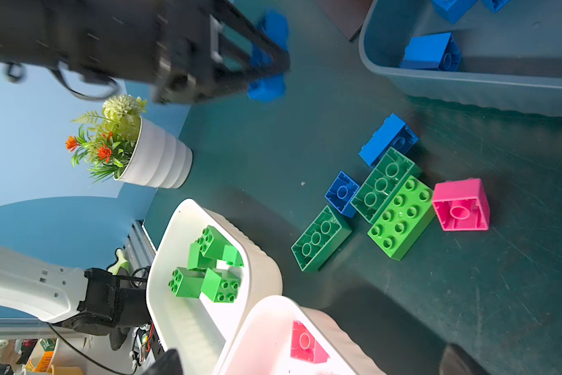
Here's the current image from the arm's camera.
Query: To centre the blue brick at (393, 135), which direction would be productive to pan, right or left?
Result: right
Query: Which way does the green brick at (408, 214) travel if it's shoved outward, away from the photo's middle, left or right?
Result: right
